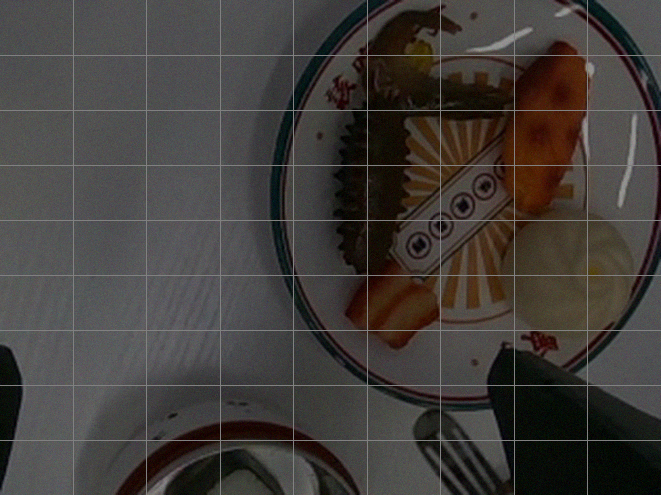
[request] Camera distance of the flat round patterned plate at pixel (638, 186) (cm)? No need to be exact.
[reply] 41 cm
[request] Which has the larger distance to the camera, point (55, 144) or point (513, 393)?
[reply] Point (55, 144)
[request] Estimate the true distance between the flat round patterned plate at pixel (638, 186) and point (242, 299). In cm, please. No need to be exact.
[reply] 20 cm
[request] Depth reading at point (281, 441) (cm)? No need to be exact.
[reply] 32 cm
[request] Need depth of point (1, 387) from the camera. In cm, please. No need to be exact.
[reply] 13 cm
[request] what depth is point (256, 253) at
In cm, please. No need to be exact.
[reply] 36 cm
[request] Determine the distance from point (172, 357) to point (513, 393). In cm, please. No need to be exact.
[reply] 24 cm
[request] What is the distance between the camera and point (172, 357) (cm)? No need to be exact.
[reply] 35 cm
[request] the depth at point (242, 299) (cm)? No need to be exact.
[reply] 36 cm
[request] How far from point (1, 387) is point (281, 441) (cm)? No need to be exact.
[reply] 20 cm
